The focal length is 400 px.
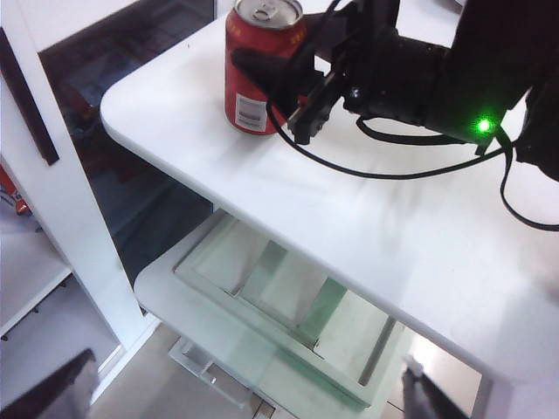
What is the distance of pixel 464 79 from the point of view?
0.781 ft

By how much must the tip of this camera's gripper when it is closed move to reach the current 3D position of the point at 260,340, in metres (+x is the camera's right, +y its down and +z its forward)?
(-0.035, 0.180, 0.569)

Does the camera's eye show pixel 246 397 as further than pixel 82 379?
Yes

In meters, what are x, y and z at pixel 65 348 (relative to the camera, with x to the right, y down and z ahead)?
(-0.496, 0.311, 0.895)

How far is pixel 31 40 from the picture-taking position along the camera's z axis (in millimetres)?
332

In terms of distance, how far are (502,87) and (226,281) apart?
56.8cm

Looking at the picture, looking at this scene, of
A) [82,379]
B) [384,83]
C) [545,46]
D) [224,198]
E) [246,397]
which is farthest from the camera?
[246,397]

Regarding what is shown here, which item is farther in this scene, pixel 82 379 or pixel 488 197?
pixel 488 197

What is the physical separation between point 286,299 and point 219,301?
11.7cm

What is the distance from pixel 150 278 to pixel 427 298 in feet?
1.716

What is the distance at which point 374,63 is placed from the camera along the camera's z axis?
265 millimetres

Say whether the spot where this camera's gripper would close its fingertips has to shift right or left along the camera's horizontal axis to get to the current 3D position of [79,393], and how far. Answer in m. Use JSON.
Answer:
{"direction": "left", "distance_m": 0.034}

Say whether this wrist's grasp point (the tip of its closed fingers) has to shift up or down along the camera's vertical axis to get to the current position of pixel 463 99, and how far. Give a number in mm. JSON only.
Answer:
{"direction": "up", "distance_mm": 106}

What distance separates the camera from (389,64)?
0.262 meters

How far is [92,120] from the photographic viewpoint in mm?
600

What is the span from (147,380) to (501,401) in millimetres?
866

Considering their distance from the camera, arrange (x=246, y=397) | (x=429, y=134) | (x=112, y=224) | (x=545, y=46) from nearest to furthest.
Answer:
(x=545, y=46)
(x=429, y=134)
(x=112, y=224)
(x=246, y=397)

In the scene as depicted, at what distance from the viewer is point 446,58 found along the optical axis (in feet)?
0.804

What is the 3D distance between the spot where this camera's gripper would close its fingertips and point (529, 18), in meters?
0.213

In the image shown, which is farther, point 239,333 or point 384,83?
point 239,333

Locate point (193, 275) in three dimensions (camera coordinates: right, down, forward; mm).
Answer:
(-166, 115, 705)

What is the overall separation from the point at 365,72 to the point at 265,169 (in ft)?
0.431

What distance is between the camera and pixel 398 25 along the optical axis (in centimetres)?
53.4

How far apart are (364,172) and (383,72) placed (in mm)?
127

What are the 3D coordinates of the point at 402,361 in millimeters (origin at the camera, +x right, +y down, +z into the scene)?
(189, 248, 652)

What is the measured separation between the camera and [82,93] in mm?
616

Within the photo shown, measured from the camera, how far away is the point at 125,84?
39.7 cm
